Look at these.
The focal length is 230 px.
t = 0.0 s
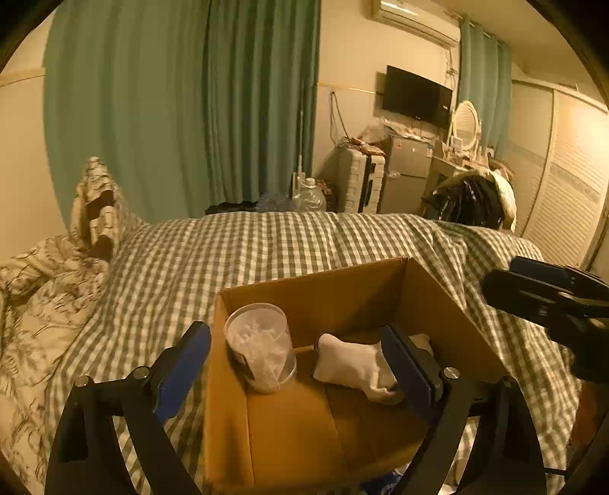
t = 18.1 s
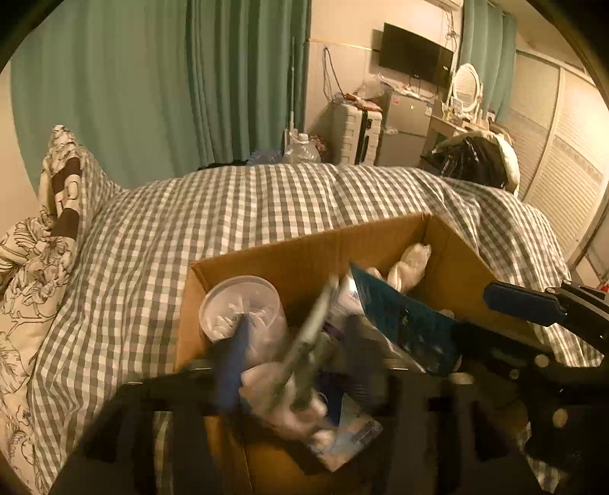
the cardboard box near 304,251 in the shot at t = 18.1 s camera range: 183 millimetres
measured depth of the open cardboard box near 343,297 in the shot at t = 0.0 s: 258 millimetres
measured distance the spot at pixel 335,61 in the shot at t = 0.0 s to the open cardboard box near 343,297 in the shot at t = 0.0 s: 2093 millimetres
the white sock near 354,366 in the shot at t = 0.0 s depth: 214 millimetres
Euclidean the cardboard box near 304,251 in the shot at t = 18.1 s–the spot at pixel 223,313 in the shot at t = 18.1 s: 78 millimetres
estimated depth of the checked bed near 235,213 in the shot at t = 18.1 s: 326 millimetres
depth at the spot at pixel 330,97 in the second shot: 1580 millimetres
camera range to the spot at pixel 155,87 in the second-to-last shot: 761 millimetres
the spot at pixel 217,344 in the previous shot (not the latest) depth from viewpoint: 182 millimetres
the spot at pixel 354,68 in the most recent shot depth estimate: 1381 millimetres
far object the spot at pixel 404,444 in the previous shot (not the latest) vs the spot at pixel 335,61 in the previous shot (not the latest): the spot at pixel 335,61 in the previous shot (not the latest)
